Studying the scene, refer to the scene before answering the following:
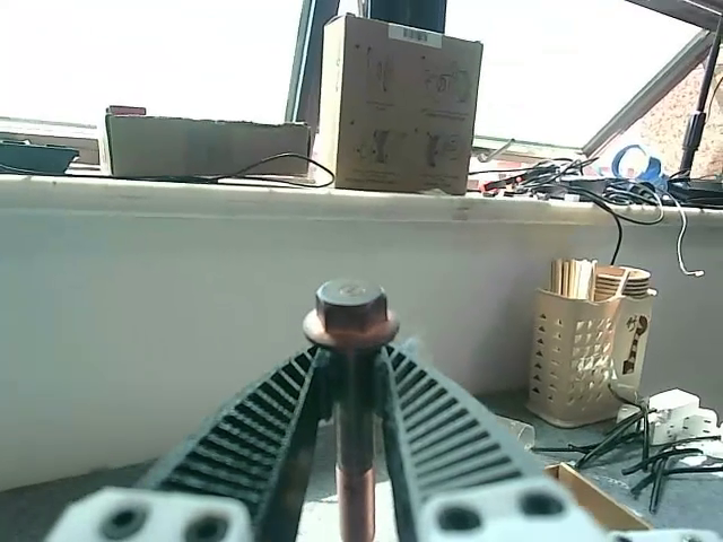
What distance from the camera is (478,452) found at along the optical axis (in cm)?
8.8

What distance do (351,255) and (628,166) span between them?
0.71m

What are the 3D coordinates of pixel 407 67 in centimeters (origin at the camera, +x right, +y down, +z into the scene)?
(5.1, -22.7, 56.8)

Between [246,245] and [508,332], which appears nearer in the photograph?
[246,245]

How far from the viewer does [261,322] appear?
517 mm

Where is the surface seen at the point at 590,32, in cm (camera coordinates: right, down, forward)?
(55.6, -58.0, 124.0)

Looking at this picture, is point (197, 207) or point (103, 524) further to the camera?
point (197, 207)

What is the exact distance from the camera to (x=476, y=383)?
681mm

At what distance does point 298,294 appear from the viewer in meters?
0.53

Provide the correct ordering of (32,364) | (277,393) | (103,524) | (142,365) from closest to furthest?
(103,524) → (277,393) → (32,364) → (142,365)

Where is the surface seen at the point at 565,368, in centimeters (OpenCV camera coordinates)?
(24.0, 11.5, 60.0)

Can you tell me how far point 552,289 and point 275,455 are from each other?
24.68 inches

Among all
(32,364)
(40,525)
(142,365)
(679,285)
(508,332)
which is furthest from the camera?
(679,285)

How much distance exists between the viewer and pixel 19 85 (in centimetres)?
76.3

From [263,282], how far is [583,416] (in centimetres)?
41.6

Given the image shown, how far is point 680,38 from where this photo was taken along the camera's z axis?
4.039 ft

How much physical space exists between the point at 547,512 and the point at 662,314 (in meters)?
0.88

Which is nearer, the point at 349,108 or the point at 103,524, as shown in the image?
the point at 103,524

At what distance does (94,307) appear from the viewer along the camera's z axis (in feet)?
1.44

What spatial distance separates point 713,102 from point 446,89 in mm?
944

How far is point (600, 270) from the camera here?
660 millimetres

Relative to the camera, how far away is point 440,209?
1.880 ft

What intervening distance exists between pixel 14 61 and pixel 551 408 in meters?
0.90
